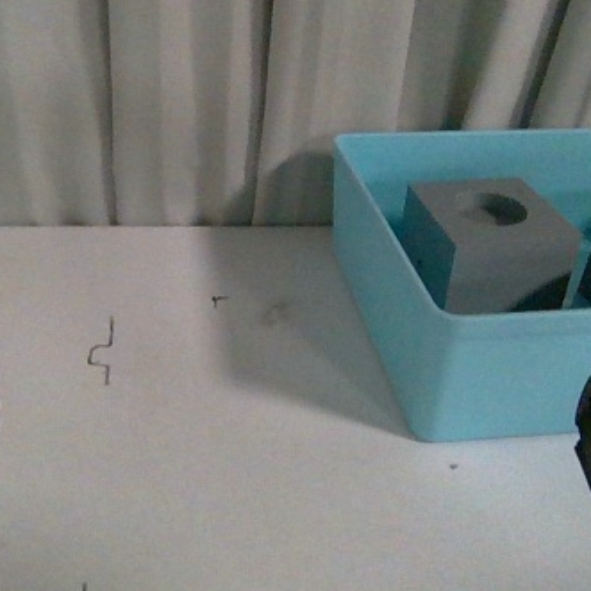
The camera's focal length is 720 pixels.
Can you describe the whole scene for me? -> A light blue open bin stands on a pale tabletop at the right, with a grey block inside that has a round hollow in its top. Pale, pleated curtains hang behind the table. The table has a few dark marks on it, and something black shows at the right edge of the picture.
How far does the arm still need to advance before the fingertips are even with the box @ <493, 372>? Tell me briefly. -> 8.8 inches forward.
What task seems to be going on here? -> Possibly putting a block into a bin or taking it out
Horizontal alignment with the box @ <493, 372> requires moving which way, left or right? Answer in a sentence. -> I'd say right.
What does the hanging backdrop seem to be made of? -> Pleated fabric, like a curtain
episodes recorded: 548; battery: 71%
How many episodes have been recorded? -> 548 episodes
